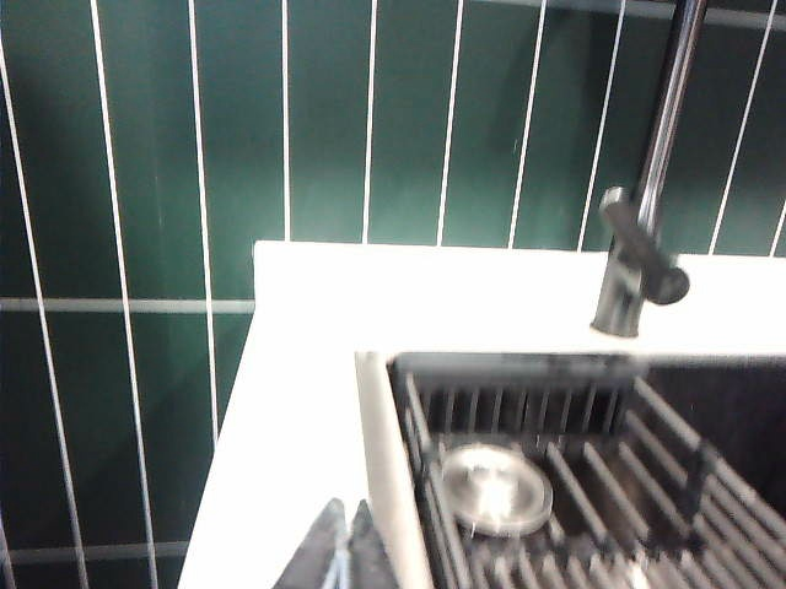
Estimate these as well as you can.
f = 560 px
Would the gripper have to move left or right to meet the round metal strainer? right
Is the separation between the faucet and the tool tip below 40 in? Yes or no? yes
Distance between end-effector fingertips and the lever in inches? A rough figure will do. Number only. 17
